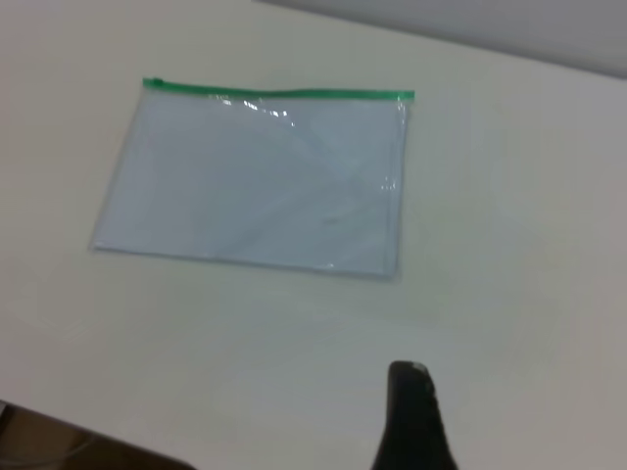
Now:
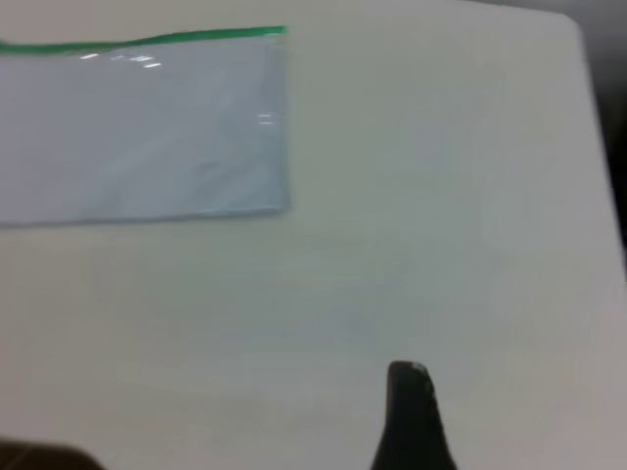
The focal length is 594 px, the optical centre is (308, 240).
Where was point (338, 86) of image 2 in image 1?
[460, 159]
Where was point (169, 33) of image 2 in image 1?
[310, 88]
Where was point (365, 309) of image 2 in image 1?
[455, 389]
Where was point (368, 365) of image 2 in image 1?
[450, 444]
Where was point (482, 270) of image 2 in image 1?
[576, 370]
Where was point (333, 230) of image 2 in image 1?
[435, 304]
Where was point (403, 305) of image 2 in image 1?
[492, 391]
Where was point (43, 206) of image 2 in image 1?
[182, 240]
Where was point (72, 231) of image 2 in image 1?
[203, 268]
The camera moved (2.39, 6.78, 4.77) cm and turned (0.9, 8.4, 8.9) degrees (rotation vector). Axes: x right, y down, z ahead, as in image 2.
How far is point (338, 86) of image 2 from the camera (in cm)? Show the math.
Match in image 1: (460, 159)
Lens distortion: small
With the camera's turn undone = (460, 159) rotated by (-0.9, -8.4, -8.9) degrees = (357, 155)
Shift in y = 155 - 86 = 69 px
Pixels from centre = 155 - 240 = -85 px
Depth = (focal length * move down - pixels from centre * move ahead) / shift = (594 * 6.78 - (-85) * 4.77) / 69 = (4027.32 - (-405.45)) / 69 = 4432.77 / 69 = 64.2 cm
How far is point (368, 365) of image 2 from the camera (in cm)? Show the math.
Match in image 1: (450, 444)
Lens distortion: small
With the camera's turn undone = (450, 444) rotated by (-0.9, -8.4, -8.9) degrees = (391, 431)
Shift in y = 431 - 365 = 66 px
Pixels from centre = 431 - 240 = 191 px
Depth = (focal length * move down - pixels from centre * move ahead) / shift = (594 * 6.78 - 191 * 4.77) / 66 = (4027.32 - 911.07) / 66 = 3116.25 / 66 = 47.2 cm
